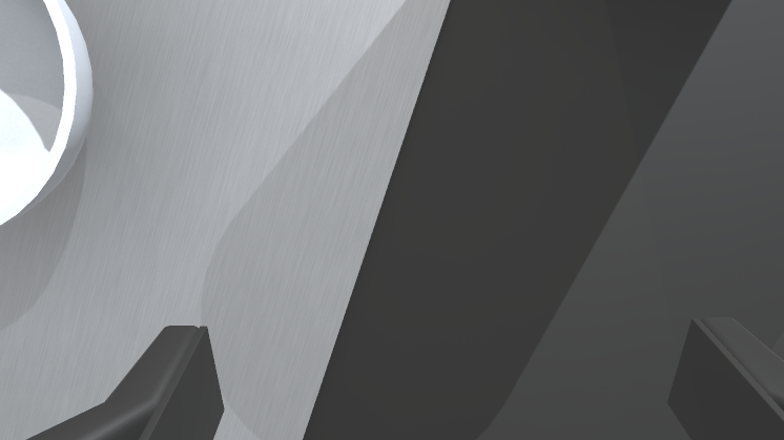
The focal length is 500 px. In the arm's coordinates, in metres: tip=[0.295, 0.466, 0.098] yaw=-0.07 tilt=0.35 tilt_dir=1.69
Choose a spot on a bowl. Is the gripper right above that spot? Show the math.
Bowl: pixel (9, 91)
Where the gripper would land: (439, 289)
Offset right in the picture ≈ -0.126 m
Offset up in the picture ≈ 0.060 m
Picture right, in the arm's axes = (cos(yaw), sin(yaw)) = (cos(-0.07), sin(-0.07)) = (0.998, -0.070)
Picture up, in the arm's axes = (-sin(yaw), cos(yaw)) = (0.070, 0.998)
Move = offset right × picture right + offset up × picture up = -0.126 × (0.998, -0.070) + 0.060 × (0.070, 0.998) = (-0.122, 0.069) m
Target = tip + move = (0.295, 0.466) + (-0.122, 0.069) = (0.173, 0.535) m
Distance to move = √((-0.122)² + 0.069²) = 0.140 m
Lined up (within 0.02 m)? 0.140 ≥ 0.02, so no
